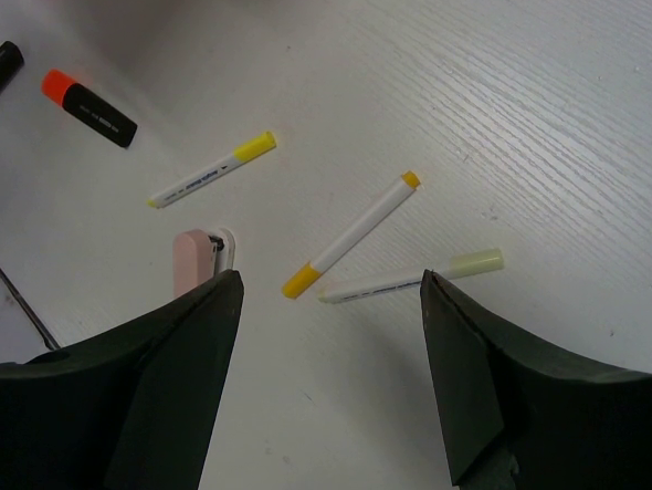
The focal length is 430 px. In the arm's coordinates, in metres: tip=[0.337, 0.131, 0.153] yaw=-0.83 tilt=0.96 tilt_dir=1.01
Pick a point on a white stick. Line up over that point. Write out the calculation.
White stick: pixel (461, 266)
Going straight down, the gripper lands at: (416, 264)
Offset right in the image: about 0.028 m
Offset up in the image: about 0.000 m
Image right, in the arm's axes = (cos(yaw), sin(yaw)) = (cos(-0.83), sin(-0.83)) = (0.675, -0.738)
Image up, in the arm's axes = (-sin(yaw), cos(yaw)) = (0.738, 0.675)
Move = offset right * image right + offset up * image up = 0.028 * (0.675, -0.738) + 0.000 * (0.738, 0.675) = (0.019, -0.021) m
Goal = tip + move = (0.337, 0.131) + (0.019, -0.021) = (0.356, 0.110) m
Distance to move = sqrt(0.019^2 + (-0.021)^2) = 0.028 m
Lined up before moving (within 0.02 m)? 0.028 >= 0.02, so no
